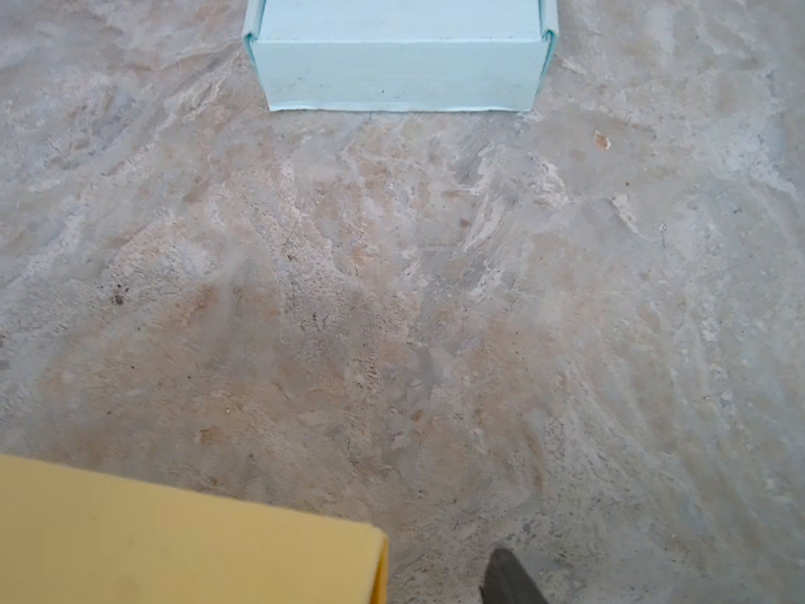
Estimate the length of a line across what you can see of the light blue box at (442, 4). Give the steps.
Actual size ≈ 15.6 cm
Edges: (247, 10), (555, 2)
Size in pixels = √((555 - 247)² + (10 - 2)²) = 308 px
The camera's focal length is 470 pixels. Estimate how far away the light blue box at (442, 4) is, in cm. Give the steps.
Distance = focal length × actual size / size in pixels = 470 × 15.6 / 308 = 23.8 cm
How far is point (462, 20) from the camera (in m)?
0.235
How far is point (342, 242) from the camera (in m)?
0.243
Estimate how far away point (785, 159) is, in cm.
24.3
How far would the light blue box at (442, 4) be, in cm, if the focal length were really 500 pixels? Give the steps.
Distance = focal length × actual size / size in pixels = 500 × 15.6 / 308 = 25.3 cm
